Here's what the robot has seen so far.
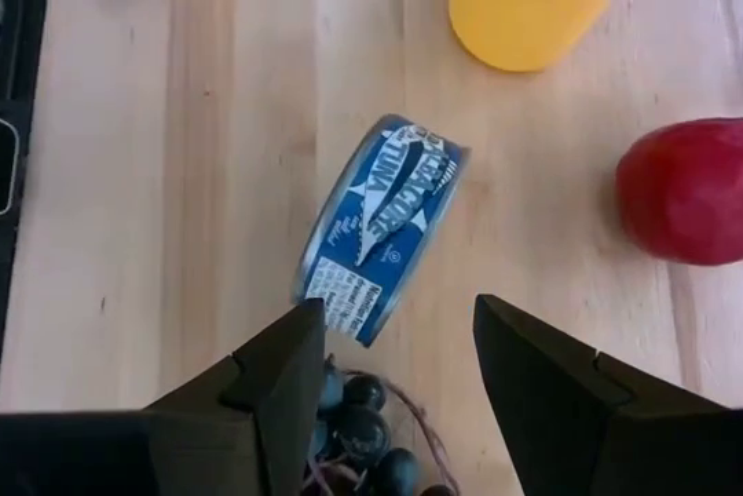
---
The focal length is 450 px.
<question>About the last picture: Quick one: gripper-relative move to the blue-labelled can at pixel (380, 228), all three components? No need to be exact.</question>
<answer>0.01 meters to the left, 0.01 meters up, 0.03 meters forward</answer>
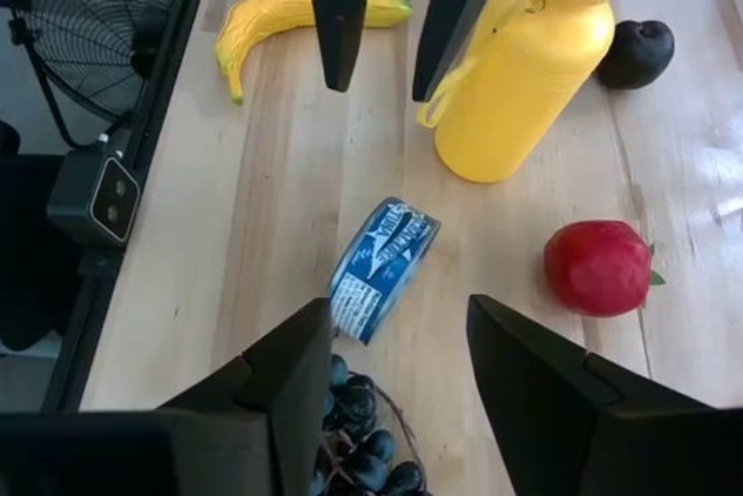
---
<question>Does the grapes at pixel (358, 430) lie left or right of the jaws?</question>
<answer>left</answer>
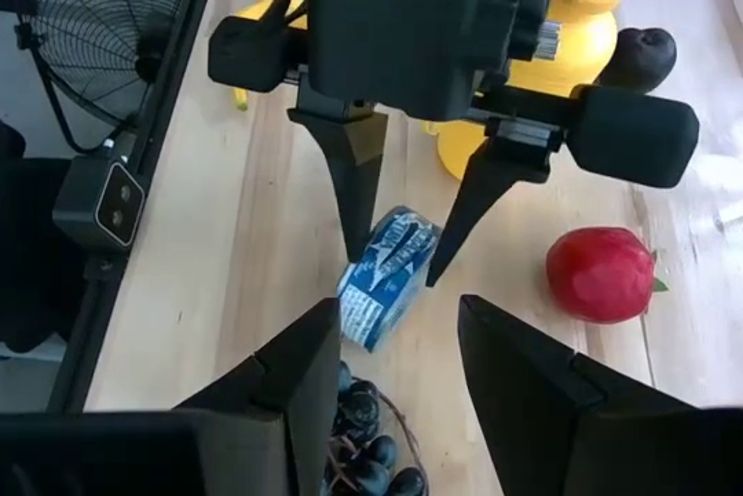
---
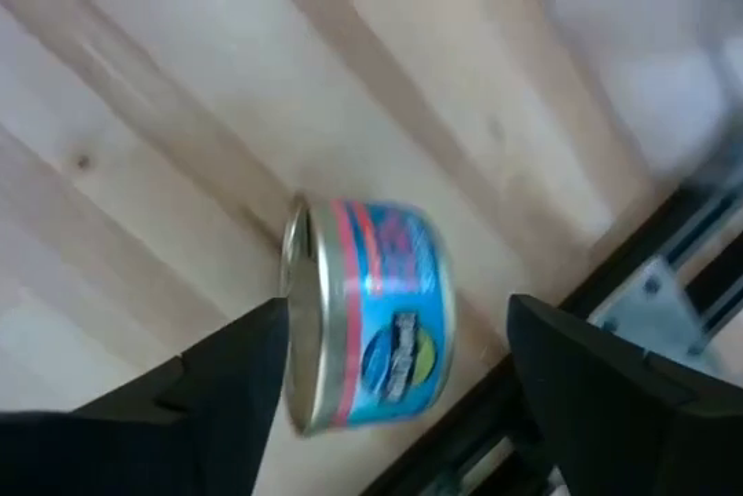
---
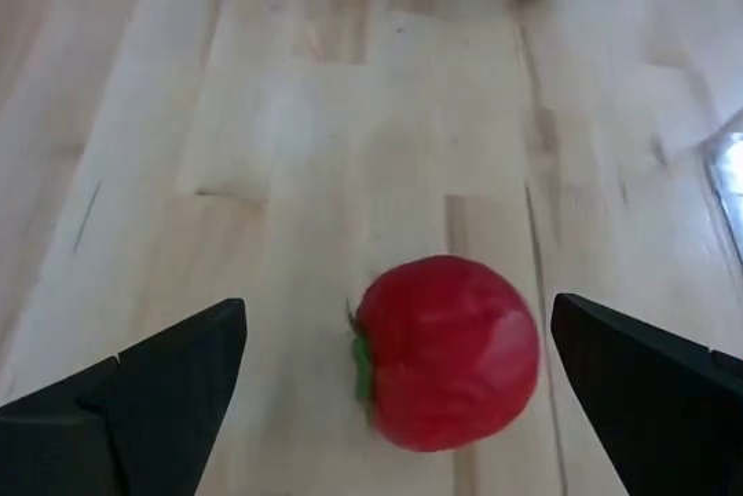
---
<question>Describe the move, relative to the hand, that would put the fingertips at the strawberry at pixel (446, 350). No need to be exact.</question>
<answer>0.01 meters to the right, 0.02 meters down, 0.02 meters forward</answer>
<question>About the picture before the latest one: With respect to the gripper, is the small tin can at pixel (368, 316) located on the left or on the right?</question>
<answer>left</answer>
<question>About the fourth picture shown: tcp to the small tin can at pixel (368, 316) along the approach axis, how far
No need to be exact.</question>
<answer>0.01 meters</answer>
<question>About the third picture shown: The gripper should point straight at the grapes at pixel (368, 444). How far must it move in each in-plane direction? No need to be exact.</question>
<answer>0.01 meters to the left, 0.14 meters down</answer>
